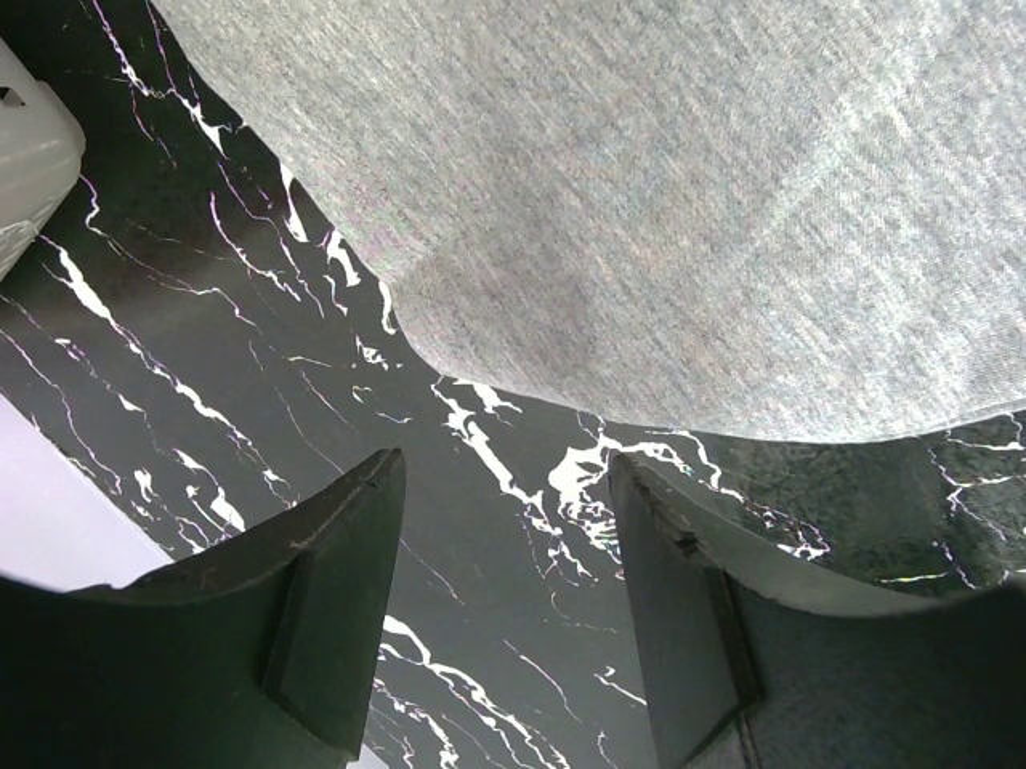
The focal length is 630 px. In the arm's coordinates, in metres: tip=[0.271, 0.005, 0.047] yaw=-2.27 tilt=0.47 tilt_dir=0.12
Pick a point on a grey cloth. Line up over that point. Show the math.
Grey cloth: pixel (731, 217)
Where the gripper would land: (554, 393)
Error right in the picture: about 0.039 m
Error up in the picture: about 0.055 m
Picture right, in the arm's axes = (cos(yaw), sin(yaw)) = (cos(-2.27), sin(-2.27)) = (-0.644, -0.765)
Picture up, in the arm's axes = (-sin(yaw), cos(yaw)) = (0.765, -0.644)
Move = error right * picture right + error up * picture up = 0.039 * (-0.644, -0.765) + 0.055 * (0.765, -0.644) = (0.017, -0.065) m
New position = tip + move = (0.271, 0.005) + (0.017, -0.065) = (0.288, -0.060) m
Distance to move = sqrt(0.017^2 + (-0.065)^2) = 0.067 m
Already lined up (within 0.02 m)? 0.067 >= 0.02, so no
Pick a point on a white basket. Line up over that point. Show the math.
White basket: pixel (40, 135)
Where the gripper would land: (554, 393)
Error right in the picture: about -0.147 m
Error up in the picture: about 0.063 m
Picture right, in the arm's axes = (cos(yaw), sin(yaw)) = (cos(-2.27), sin(-2.27)) = (-0.644, -0.765)
Picture up, in the arm's axes = (-sin(yaw), cos(yaw)) = (0.765, -0.644)
Move = error right * picture right + error up * picture up = -0.147 * (-0.644, -0.765) + 0.063 * (0.765, -0.644) = (0.143, 0.072) m
New position = tip + move = (0.271, 0.005) + (0.143, 0.072) = (0.414, 0.077) m
Distance to move = sqrt(0.143^2 + 0.072^2) = 0.160 m
Already lined up (within 0.02 m)? 0.160 >= 0.02, so no
